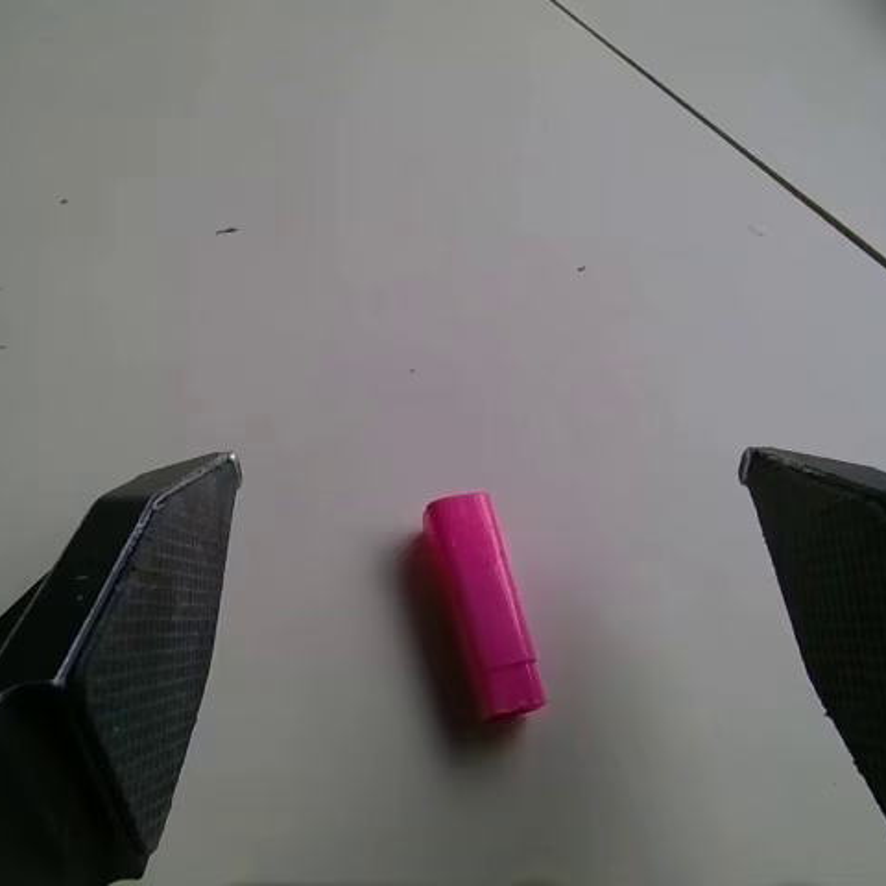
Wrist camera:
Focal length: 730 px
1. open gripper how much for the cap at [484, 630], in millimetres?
Approximately 12 millimetres.
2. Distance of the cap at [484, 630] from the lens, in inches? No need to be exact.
Approximately 4 inches.
